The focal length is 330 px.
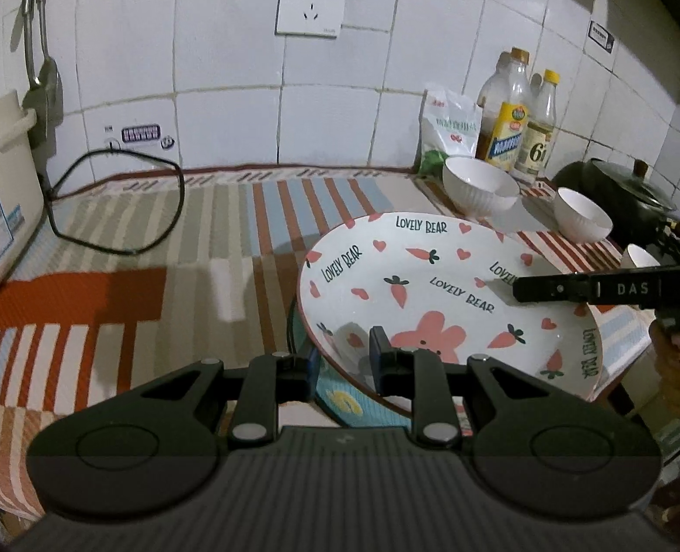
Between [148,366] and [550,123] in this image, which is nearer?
[148,366]

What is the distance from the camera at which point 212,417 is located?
0.256 feet

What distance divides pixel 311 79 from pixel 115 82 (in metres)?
0.28

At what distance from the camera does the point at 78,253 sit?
285 millimetres

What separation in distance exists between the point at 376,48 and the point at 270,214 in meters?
0.29

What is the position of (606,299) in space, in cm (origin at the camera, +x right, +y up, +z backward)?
(15.3, -1.6, -14.1)

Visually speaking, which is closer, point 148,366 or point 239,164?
point 148,366

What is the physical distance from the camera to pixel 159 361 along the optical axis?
0.23m

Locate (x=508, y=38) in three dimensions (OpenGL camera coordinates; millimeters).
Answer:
(295, 411, -394)

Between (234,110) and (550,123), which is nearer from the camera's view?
(234,110)

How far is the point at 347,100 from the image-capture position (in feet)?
1.43

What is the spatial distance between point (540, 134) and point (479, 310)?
482mm

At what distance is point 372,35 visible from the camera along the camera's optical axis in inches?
14.48

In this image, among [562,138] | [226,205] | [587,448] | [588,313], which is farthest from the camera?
[562,138]

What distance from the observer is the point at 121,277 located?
0.28 m

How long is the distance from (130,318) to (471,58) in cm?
59.4

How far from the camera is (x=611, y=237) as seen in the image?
1.738 ft

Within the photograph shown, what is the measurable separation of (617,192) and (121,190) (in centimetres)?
89.8

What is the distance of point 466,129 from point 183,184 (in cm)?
45.4

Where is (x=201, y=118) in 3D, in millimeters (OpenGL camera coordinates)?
(-198, 222, -393)

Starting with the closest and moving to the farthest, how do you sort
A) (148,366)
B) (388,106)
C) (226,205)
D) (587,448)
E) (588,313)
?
(587,448)
(588,313)
(148,366)
(226,205)
(388,106)

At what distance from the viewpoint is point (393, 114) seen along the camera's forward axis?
0.47m

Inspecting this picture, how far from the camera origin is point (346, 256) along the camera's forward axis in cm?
22.1
